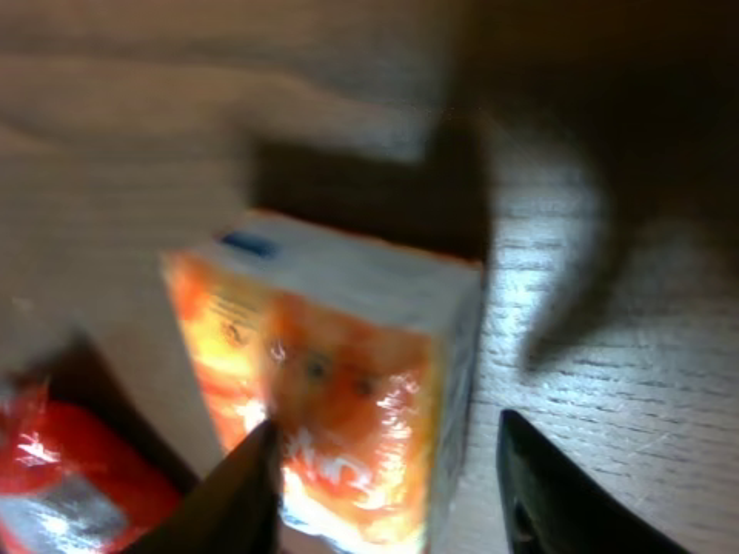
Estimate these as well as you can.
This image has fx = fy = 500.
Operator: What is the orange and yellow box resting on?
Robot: A brown wood-grain surface
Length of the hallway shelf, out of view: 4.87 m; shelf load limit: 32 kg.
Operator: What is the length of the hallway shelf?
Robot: The hallway shelf is 4.87 m long.
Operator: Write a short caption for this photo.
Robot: A gripper reaches toward a shiny package on a wooden surface.
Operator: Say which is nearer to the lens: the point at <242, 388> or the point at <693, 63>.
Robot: the point at <693, 63>
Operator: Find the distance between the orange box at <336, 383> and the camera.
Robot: 0.077 meters
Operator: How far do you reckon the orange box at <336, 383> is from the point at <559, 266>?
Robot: 0.041 meters
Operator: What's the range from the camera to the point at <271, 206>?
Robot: 0.100 meters
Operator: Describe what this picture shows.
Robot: A blurry close-up from above shows a glossy orange and yellow box with a pale top, a shiny red item at the lower left, and two dark gripper fingers over a brown wood-grain surface.
